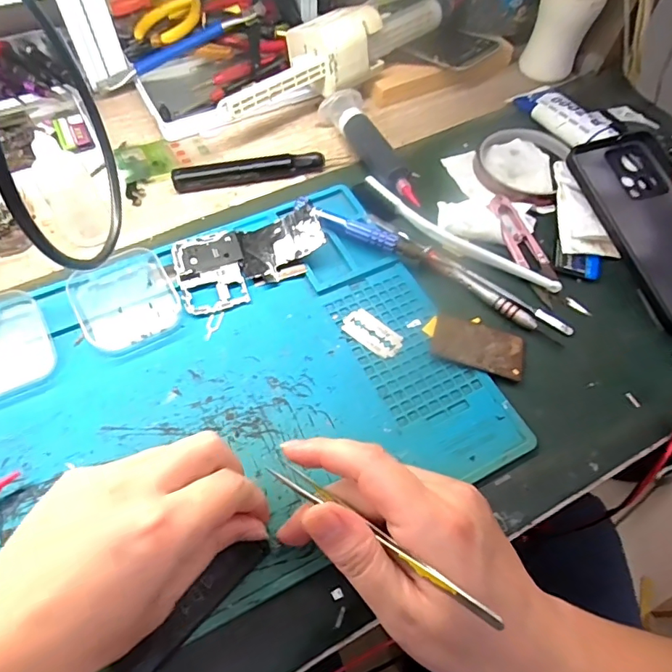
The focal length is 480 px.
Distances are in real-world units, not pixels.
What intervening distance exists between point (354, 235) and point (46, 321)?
0.222m

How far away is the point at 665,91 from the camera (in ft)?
1.589

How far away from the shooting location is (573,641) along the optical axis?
0.703 feet

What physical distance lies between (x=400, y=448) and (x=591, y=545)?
368 mm

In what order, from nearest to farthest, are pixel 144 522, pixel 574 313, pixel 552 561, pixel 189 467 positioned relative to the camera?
1. pixel 144 522
2. pixel 189 467
3. pixel 574 313
4. pixel 552 561

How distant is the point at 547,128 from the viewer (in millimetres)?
446

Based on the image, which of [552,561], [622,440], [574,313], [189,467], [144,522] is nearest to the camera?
[144,522]

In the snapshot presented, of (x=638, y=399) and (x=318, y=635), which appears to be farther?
(x=638, y=399)

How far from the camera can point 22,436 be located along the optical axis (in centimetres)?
27.9

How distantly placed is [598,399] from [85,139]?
45.1 cm

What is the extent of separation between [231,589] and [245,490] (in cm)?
6.0

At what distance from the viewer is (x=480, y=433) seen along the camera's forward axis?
0.295m

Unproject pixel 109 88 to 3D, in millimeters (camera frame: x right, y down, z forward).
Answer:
(-210, -228, 452)

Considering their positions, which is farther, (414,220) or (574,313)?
(414,220)

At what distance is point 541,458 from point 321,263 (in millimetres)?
195

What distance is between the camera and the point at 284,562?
25.0cm

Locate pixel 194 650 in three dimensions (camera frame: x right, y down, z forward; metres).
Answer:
(-0.069, 0.155, 0.228)

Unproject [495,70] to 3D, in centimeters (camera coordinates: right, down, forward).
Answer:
(15.8, -26.3, 50.1)

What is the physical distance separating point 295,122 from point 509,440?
336 mm

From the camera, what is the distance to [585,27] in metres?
0.469

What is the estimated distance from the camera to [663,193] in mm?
398

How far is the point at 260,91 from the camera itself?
0.401m

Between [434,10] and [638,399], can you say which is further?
[434,10]
